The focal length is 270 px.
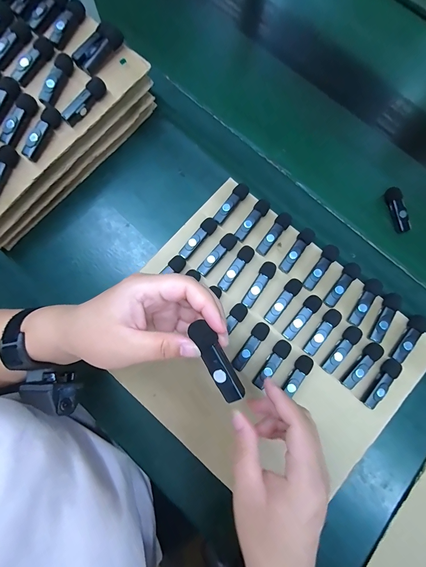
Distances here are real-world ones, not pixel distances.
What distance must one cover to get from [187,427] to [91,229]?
11.31 inches

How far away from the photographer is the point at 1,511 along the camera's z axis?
187 millimetres

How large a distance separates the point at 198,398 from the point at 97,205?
0.295 metres

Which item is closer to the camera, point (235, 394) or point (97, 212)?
point (235, 394)

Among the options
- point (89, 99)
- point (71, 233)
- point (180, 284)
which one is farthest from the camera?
point (71, 233)

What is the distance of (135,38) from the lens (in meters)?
0.582

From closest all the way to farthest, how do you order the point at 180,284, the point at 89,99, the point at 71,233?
the point at 180,284 → the point at 89,99 → the point at 71,233

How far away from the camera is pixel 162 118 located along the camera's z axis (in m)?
0.399

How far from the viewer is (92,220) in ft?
1.246

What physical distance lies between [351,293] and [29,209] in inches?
16.89

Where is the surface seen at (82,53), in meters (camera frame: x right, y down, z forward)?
(-0.160, -0.282, 0.333)

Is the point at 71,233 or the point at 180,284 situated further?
the point at 71,233

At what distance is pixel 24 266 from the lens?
1.220 feet

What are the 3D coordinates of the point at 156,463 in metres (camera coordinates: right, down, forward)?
(-0.065, 0.209, 0.315)

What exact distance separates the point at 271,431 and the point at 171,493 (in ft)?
0.480

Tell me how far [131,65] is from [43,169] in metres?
0.172

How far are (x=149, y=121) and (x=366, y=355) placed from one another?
17.17 inches

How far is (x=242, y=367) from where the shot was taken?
0.332 metres

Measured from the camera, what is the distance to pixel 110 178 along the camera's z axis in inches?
15.31

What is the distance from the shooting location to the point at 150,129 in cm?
39.8

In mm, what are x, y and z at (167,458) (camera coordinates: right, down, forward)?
(-52, 201, 313)

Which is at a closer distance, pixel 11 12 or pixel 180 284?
pixel 180 284

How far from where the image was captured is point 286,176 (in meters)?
0.401
